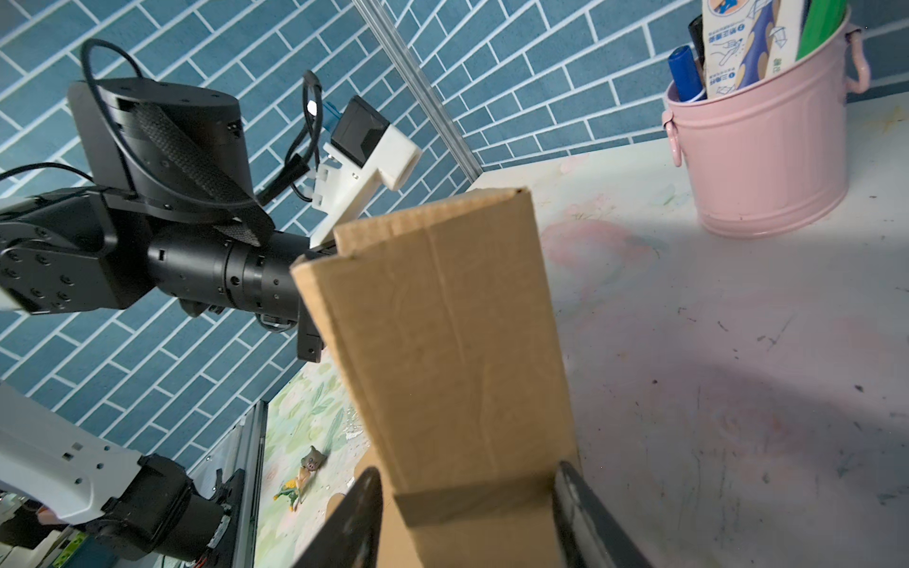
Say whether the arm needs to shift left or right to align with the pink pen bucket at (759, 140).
Right, no doubt.
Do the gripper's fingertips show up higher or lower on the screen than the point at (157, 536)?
The gripper's fingertips are higher in the image.
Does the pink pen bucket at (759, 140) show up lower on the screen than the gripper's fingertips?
No.
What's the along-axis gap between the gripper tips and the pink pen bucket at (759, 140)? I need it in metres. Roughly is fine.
Approximately 0.17 metres.
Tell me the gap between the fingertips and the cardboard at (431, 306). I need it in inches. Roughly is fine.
It's 2 inches.
